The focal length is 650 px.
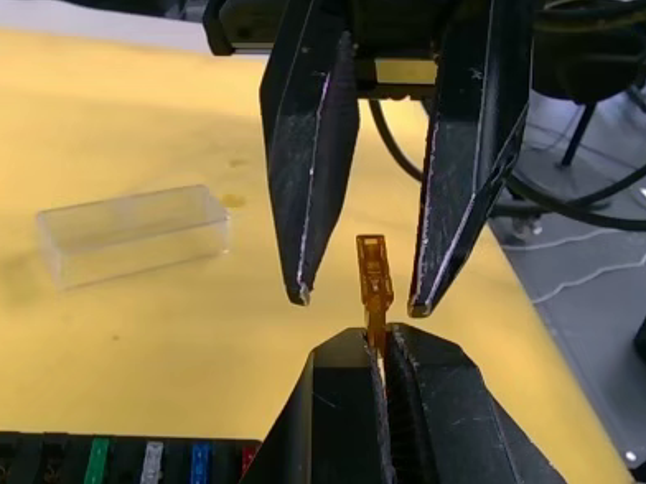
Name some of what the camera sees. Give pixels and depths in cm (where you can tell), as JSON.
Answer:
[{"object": "clear cover", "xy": [134, 231]}, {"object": "thin amber fuse", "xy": [371, 270], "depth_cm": 10.1}]

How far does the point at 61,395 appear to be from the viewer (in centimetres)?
25.3

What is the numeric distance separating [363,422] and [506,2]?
89mm

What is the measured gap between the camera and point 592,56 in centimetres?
21.0

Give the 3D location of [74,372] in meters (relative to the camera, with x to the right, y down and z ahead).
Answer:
(-0.103, 0.054, 0.264)

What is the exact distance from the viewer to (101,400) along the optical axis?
10.01 inches

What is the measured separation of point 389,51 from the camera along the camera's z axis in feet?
0.493

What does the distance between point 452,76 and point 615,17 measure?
9.6 cm

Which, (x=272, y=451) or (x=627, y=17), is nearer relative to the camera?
(x=272, y=451)

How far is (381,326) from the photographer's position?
9.7cm

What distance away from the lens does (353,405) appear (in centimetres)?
7.0

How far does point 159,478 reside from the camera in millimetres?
197

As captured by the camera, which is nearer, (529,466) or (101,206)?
(529,466)

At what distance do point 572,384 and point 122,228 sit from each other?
242 mm

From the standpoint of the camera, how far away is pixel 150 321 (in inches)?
11.56

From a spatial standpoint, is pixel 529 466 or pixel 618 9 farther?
pixel 618 9

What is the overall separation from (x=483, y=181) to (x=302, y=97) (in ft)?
0.119

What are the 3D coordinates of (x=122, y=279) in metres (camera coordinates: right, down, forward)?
(-0.098, 0.018, 0.315)
